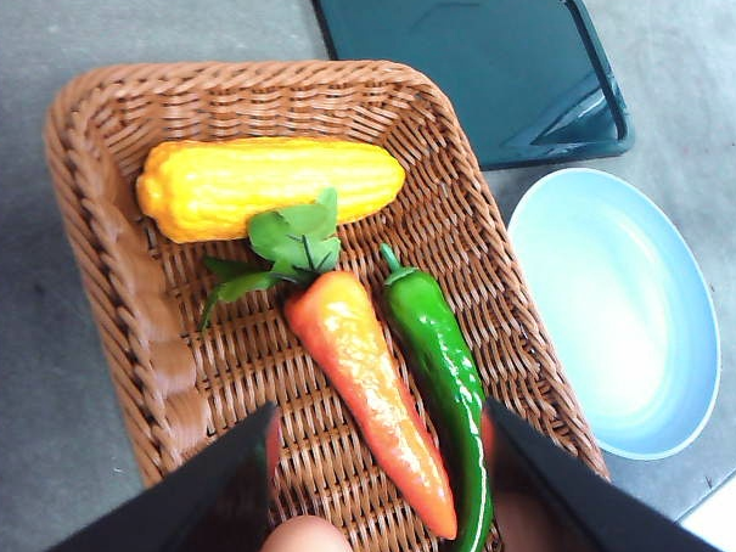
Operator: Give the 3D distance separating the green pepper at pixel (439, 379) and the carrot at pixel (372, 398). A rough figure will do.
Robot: The carrot at pixel (372, 398) lies at a distance from the green pepper at pixel (439, 379) of about 0.04m.
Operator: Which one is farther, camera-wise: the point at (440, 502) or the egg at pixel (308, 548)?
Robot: Given the point at (440, 502) and the egg at pixel (308, 548), the farther one from the lens is the point at (440, 502).
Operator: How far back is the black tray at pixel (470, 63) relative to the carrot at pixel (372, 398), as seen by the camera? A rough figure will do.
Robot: The additional distance from the camera to the black tray at pixel (470, 63), beyond the carrot at pixel (372, 398), is 0.15m.
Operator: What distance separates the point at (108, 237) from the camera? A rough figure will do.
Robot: The point at (108, 237) has a depth from the camera of 0.20m.
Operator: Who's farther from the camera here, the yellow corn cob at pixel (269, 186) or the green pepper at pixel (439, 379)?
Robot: Of the yellow corn cob at pixel (269, 186) and the green pepper at pixel (439, 379), the one sitting further away is the green pepper.
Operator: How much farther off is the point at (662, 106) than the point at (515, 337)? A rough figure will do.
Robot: In this image, the point at (662, 106) is behind the point at (515, 337) by roughly 0.24m.
